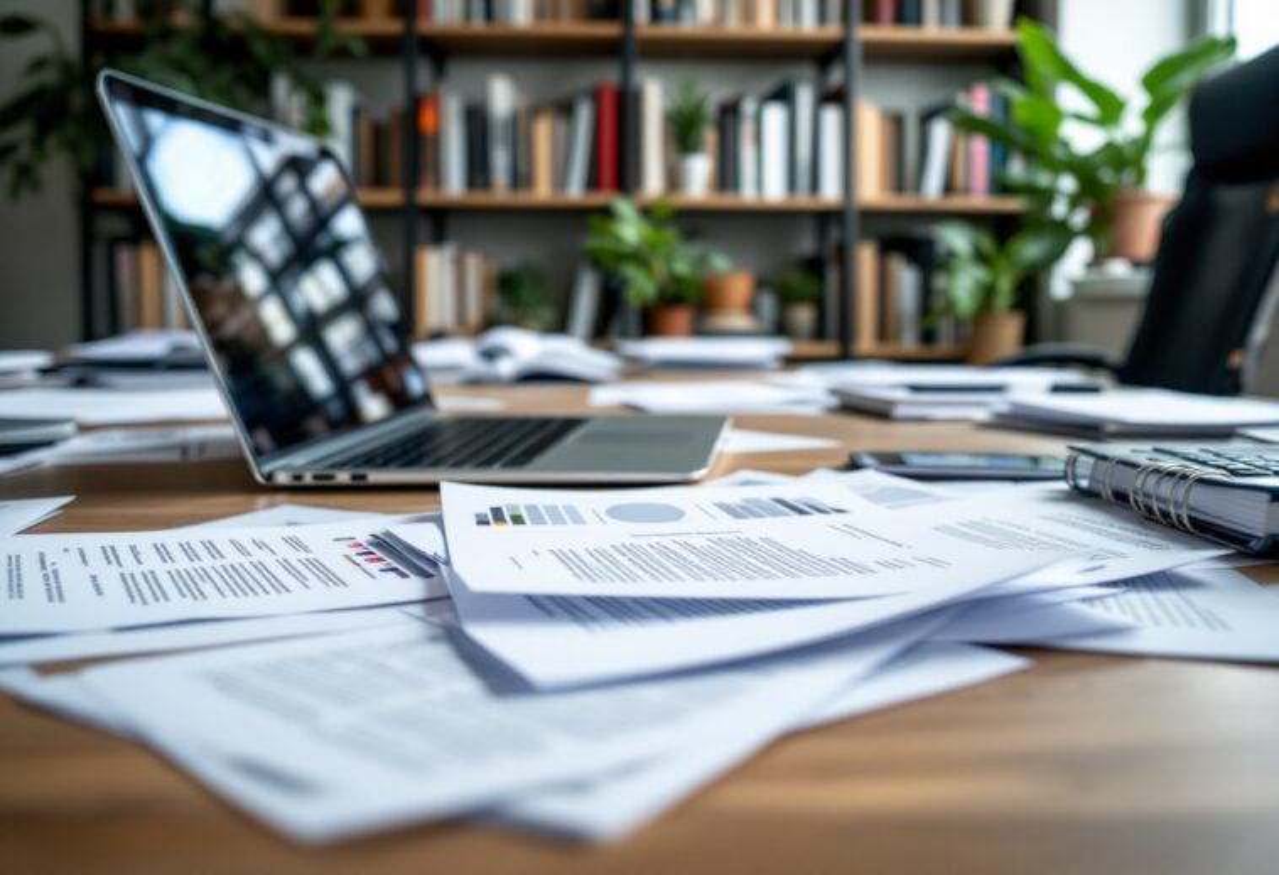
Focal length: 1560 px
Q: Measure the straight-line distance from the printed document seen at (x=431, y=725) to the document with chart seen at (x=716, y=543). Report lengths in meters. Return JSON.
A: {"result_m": 0.171}
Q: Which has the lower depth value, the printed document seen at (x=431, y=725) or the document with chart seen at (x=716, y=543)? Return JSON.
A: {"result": "printed document"}
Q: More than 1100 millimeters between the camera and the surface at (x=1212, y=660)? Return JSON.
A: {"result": false}
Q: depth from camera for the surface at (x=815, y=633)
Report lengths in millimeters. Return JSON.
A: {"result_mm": 494}
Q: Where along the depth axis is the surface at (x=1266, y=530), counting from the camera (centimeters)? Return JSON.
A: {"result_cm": 59.6}
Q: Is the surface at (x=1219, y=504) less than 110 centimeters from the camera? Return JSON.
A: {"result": true}
